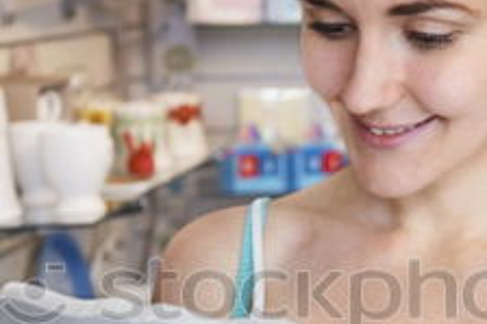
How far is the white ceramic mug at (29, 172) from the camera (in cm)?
214.3
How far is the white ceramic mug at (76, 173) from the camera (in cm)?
216.2
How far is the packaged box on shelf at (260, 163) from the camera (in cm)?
353.1
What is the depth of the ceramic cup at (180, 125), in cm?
322.9
